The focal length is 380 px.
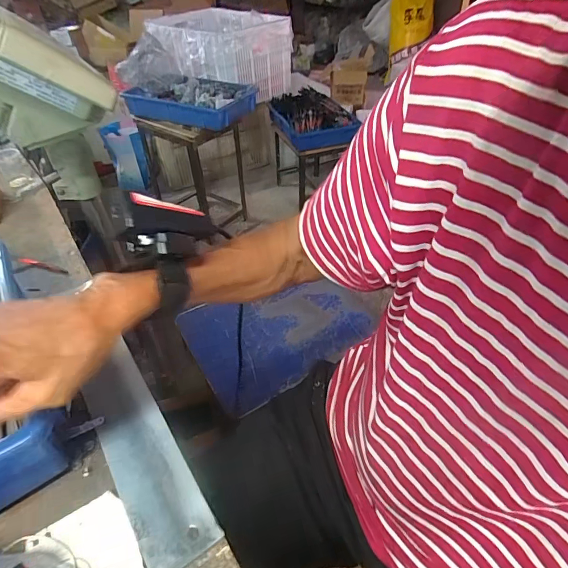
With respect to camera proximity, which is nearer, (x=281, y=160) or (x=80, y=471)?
(x=80, y=471)

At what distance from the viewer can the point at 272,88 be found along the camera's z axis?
1.823 metres

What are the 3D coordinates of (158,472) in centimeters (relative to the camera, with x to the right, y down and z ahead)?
(-9.8, 14.7, 29.8)

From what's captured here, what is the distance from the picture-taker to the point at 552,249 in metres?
0.162

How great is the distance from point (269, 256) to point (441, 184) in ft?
0.576

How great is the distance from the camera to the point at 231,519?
1.246 ft

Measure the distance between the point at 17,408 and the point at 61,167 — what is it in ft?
1.501

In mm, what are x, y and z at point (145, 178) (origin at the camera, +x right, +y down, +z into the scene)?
(-718, -544, 1969)

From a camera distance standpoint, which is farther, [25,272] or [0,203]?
[0,203]

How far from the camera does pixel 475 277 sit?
19.7 centimetres

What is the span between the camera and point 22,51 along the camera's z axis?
38.6 cm

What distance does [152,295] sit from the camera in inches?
10.11

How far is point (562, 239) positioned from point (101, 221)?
2.093 ft

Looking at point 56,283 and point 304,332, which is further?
point 304,332

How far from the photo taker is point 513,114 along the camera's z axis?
0.163 metres

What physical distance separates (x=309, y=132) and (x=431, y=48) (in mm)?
1363

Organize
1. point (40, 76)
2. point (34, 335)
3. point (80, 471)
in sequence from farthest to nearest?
point (40, 76)
point (80, 471)
point (34, 335)

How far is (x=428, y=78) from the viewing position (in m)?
0.183

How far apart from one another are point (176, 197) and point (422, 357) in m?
1.829

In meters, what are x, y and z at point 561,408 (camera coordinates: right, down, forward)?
(0.130, 0.058, 0.180)

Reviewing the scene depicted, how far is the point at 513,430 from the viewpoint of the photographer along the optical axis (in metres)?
0.204

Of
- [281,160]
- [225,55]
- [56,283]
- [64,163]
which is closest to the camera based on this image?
[56,283]

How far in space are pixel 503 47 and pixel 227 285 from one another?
0.234 meters
